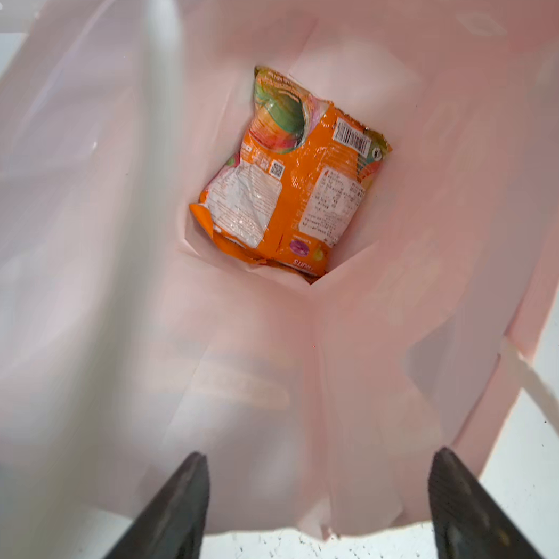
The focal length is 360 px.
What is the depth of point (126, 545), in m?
0.064
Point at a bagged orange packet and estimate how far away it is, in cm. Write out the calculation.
Position in the image: (290, 187)
Endpoints: (242, 260), (328, 100)
Apparent size = √((328 - 242)² + (260 - 100)²) = 182 px
Actual size ≈ 13.9 cm
Distance from the camera = focal length × actual size / apparent size = 360 × 13.9 / 182 = 27.5 cm
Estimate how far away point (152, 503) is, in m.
0.074
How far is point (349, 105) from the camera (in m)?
0.289
